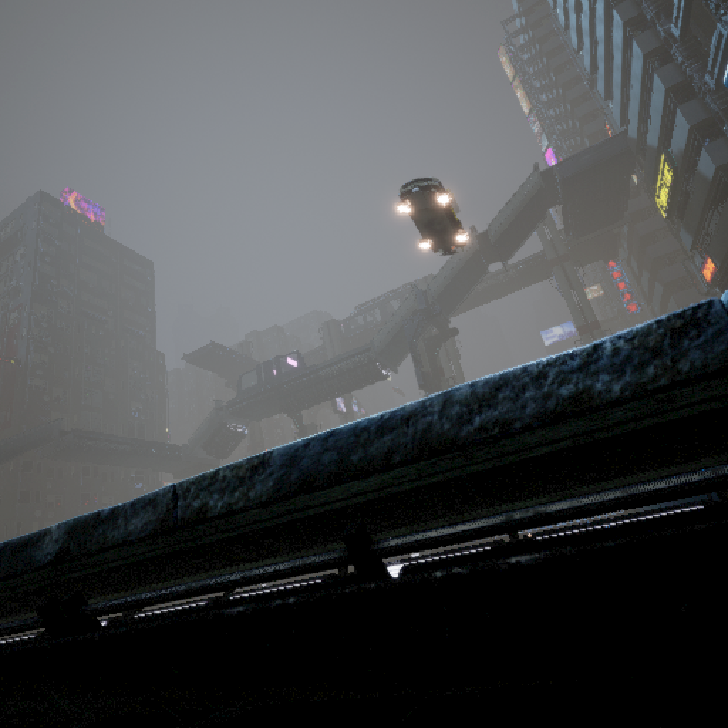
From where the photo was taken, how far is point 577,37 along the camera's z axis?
129 ft

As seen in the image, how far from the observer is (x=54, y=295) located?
5353 cm

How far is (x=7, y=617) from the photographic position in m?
7.27

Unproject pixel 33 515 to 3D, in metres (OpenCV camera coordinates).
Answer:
(-32.02, 14.77, 42.75)

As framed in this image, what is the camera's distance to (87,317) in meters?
56.4

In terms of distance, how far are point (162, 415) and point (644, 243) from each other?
63.9 metres

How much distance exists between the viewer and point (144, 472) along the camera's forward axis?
182 feet

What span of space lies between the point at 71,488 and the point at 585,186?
58638 mm

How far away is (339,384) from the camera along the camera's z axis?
44.4m

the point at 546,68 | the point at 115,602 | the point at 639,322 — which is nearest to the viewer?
the point at 115,602

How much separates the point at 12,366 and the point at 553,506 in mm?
61053

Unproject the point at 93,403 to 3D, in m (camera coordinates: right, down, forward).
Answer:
(-32.03, 4.77, 52.92)

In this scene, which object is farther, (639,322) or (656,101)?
(639,322)

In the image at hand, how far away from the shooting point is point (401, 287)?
6667 cm

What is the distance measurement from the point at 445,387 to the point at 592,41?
29.8m

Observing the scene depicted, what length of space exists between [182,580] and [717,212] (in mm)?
32576

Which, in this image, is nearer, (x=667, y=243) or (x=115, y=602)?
(x=115, y=602)

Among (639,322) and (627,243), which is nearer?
(627,243)

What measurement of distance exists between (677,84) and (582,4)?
1364cm

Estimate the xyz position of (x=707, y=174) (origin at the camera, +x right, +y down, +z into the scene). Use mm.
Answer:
(18620, -10211, 25596)

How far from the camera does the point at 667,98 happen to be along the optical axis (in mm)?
27516

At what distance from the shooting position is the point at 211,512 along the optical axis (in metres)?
1.10

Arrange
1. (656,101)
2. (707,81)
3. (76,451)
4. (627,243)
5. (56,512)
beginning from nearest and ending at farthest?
1. (707,81)
2. (656,101)
3. (76,451)
4. (56,512)
5. (627,243)
